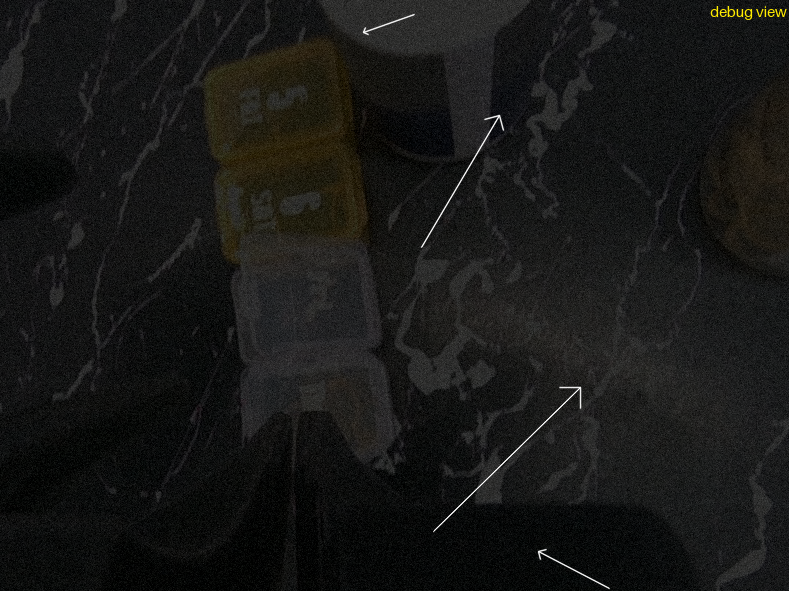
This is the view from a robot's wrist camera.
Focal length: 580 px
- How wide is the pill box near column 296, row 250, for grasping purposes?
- 3.9cm.
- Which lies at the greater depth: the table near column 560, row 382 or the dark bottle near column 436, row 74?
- The table.
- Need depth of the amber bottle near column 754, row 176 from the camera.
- 12.5cm.
